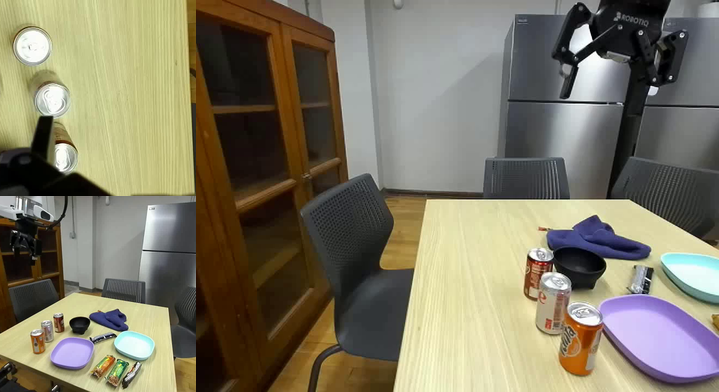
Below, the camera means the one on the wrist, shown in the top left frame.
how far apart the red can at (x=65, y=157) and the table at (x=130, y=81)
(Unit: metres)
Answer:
0.201 m
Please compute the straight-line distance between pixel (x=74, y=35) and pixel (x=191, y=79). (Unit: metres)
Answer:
0.943 m
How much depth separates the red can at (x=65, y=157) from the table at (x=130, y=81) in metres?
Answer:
0.112 m
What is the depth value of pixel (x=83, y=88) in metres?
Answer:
0.587 m
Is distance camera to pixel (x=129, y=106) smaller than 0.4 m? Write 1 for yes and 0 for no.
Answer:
0
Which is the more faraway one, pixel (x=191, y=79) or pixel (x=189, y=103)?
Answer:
pixel (x=191, y=79)
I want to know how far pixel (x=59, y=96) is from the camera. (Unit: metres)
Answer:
0.472 m
